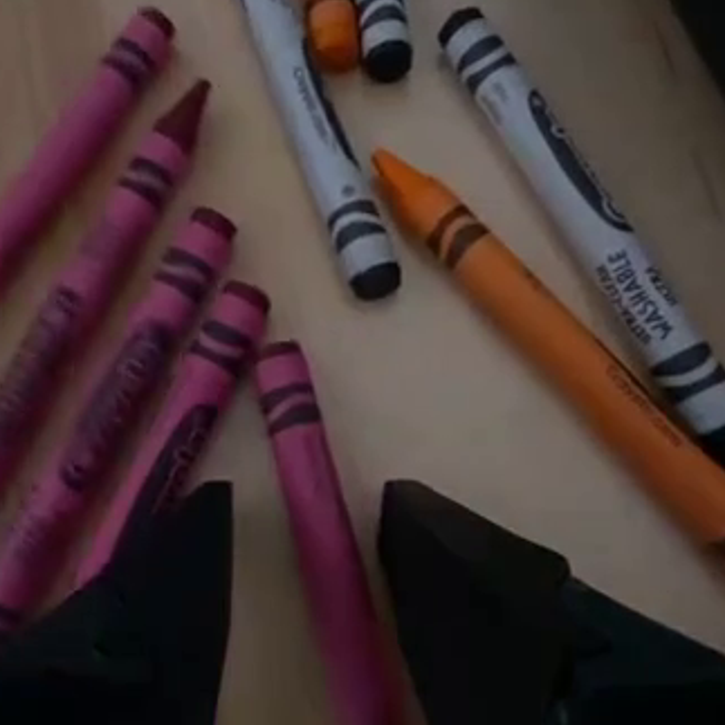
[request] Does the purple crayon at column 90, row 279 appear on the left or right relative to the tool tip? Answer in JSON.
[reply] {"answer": "left"}
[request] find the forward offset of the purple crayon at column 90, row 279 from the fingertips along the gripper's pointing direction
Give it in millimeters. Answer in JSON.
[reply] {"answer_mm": 20}
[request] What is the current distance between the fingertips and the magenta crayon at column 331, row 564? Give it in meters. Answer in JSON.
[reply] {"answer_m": 0.009}
